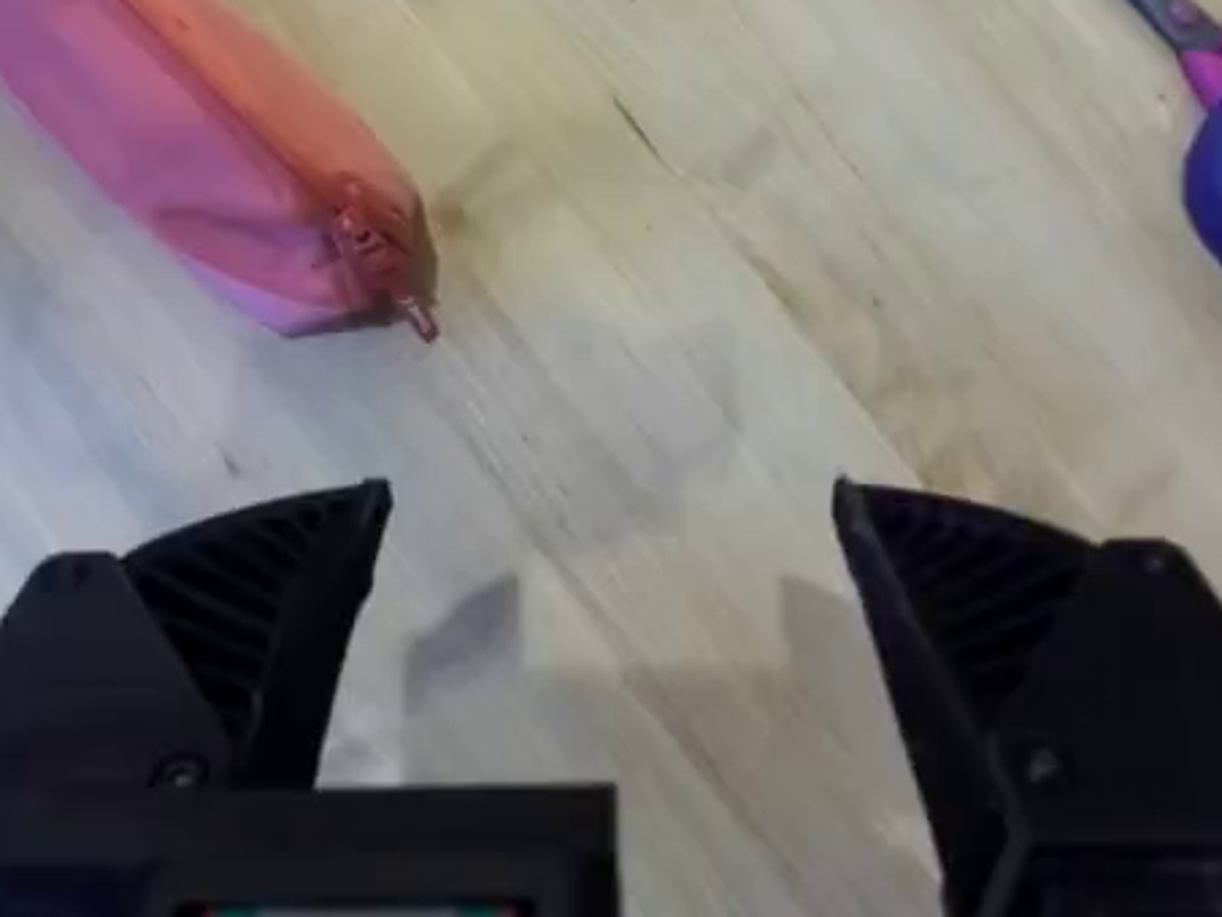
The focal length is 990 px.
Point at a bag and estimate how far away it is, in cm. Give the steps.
Location: (217, 142)
Endpoints: (121, 205), (266, 44)
Size in pixels = √((266 - 121)² + (205 - 44)²) = 217 px
Real size ≈ 7.8 cm
Depth = focal length × real size / size in pixels = 990 × 7.8 / 217 = 35.6 cm
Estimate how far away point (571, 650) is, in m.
0.375
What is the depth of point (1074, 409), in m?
0.402
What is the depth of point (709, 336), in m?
0.400
